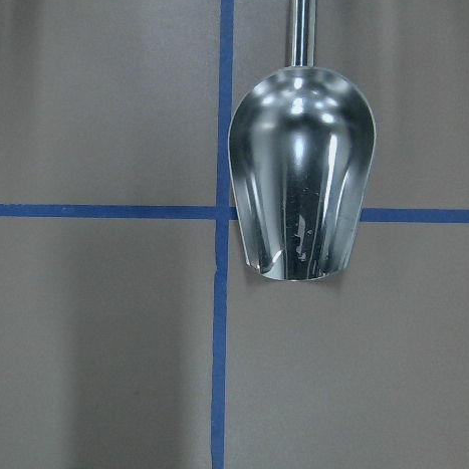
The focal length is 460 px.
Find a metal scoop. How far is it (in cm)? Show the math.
Position in the image: (302, 173)
Edges: (229, 134), (375, 134)
Apparent size = 375 - 229 = 146 px
Physical size ≈ 9.5 cm
Depth = focal length * physical size / apparent size = 460 * 9.5 / 146 = 29.9 cm
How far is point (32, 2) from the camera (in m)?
0.37
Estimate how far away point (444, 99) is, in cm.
34.0
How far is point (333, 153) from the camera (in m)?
0.31
